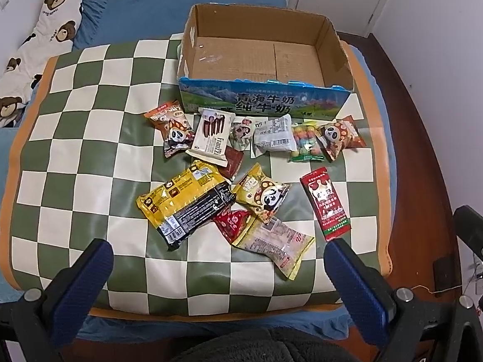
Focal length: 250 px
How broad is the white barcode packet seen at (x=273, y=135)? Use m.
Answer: roughly 0.082 m
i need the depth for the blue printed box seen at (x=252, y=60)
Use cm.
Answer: 60.7 cm.
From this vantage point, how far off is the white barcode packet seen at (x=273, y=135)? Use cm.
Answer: Around 50.8 cm.
